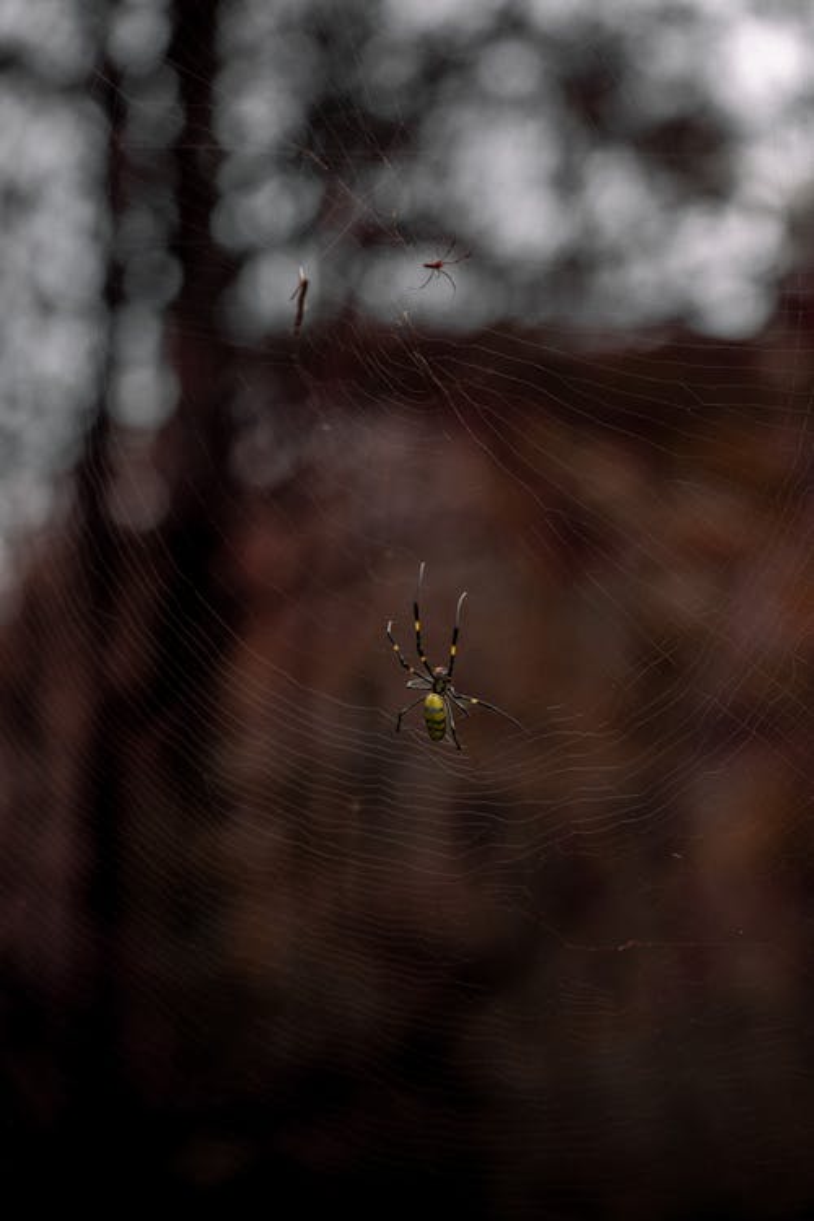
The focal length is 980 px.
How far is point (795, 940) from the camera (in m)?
0.248
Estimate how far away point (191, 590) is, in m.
0.281
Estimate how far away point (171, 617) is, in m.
0.288
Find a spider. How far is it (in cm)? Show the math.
Pixel: (437, 682)
Edge pixels: (420, 565), (459, 749)
Size in the image = sqrt((459 - 420)^2 + (749 - 565)^2) = 188 px
Physical size ≈ 5.5 cm
Depth = focal length * physical size / size in the image = 980 * 5.5 / 188 = 28.7 cm
